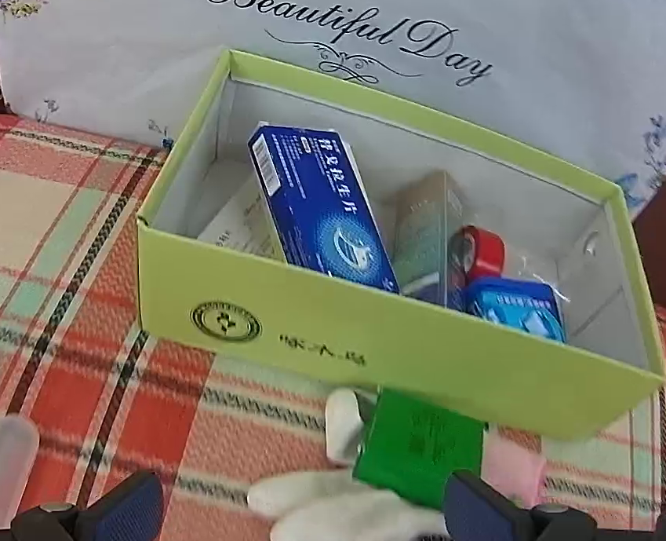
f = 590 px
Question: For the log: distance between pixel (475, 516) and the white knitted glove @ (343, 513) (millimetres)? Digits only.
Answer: 147

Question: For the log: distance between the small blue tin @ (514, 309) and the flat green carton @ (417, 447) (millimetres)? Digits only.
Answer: 93

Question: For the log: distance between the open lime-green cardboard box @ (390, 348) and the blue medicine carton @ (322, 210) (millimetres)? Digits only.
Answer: 81

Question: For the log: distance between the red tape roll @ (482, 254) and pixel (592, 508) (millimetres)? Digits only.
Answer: 169

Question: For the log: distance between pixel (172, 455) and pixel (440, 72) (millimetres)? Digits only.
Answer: 261

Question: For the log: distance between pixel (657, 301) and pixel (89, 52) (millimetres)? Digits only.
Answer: 477

